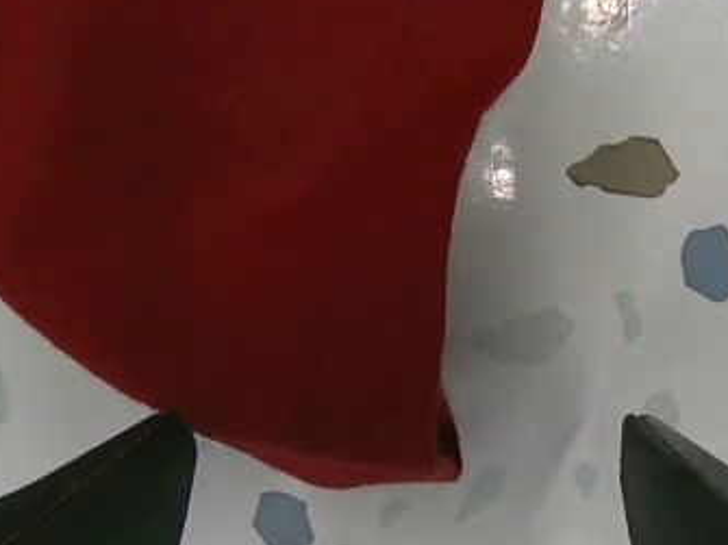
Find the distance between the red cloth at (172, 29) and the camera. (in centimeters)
about 13 cm
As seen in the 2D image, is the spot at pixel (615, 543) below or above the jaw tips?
below
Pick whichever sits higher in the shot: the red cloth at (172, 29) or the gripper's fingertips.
the red cloth at (172, 29)
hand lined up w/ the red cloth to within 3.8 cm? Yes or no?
no
